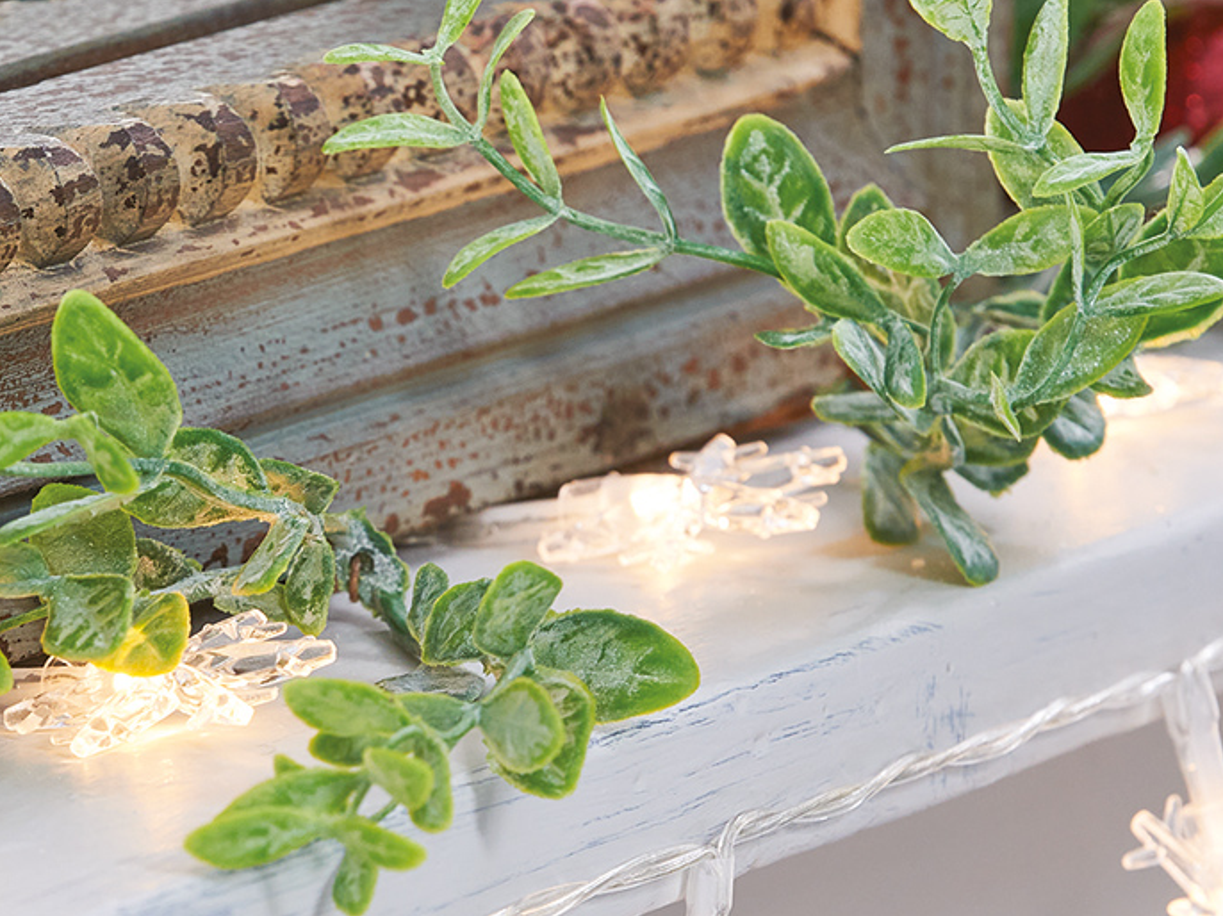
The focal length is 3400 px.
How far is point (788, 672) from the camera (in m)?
0.448
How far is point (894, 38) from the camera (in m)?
0.514
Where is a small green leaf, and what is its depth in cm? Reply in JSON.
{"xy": [617, 662], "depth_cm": 42.6}
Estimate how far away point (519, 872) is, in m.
0.433
